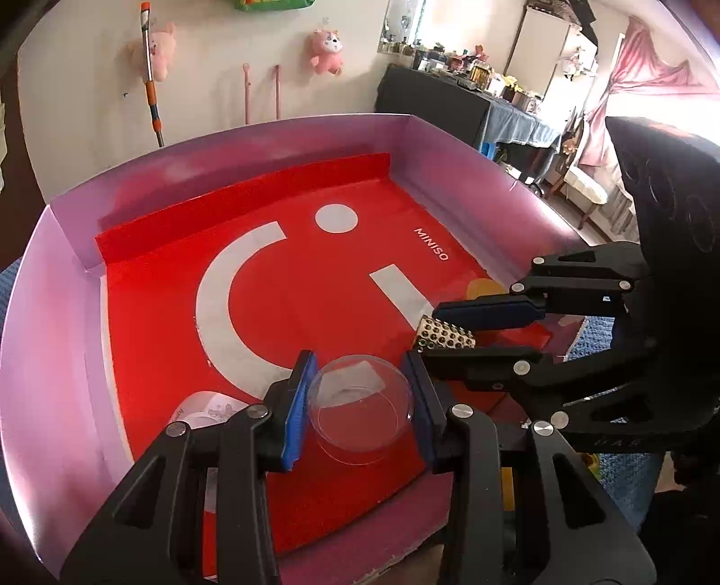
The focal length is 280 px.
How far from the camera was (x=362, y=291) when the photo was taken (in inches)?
6.64

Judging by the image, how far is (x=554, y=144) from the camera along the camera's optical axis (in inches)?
57.40

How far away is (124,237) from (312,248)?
136 mm

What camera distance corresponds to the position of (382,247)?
0.194 meters

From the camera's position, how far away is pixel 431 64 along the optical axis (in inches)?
44.36

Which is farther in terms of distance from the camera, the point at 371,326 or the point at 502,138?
the point at 502,138

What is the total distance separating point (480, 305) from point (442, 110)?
1.256 metres

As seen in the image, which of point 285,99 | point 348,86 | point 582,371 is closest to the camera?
point 582,371

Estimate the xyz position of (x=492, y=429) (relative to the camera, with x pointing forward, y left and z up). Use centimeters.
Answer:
(6.5, -3.8, -4.0)

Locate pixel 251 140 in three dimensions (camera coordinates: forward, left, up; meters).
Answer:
(0.161, 0.072, 0.101)

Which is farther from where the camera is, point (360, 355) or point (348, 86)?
point (348, 86)

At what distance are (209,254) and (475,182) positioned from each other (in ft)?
0.681

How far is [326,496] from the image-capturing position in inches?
3.67

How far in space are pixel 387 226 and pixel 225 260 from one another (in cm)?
12.0

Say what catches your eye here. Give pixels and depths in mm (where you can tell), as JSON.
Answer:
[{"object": "studded gold cylinder", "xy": [445, 338], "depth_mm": 129}, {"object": "pink-walled tray", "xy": [269, 149], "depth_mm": 174}, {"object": "white round case", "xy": [202, 407], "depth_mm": 89}, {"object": "clear round plastic dish", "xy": [362, 412]}, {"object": "black table", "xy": [431, 107], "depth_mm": 1067}, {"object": "orange disc", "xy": [484, 286], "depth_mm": 162}]

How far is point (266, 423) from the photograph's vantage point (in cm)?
7.2

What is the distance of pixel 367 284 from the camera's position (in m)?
0.173

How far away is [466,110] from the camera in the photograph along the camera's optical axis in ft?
3.087
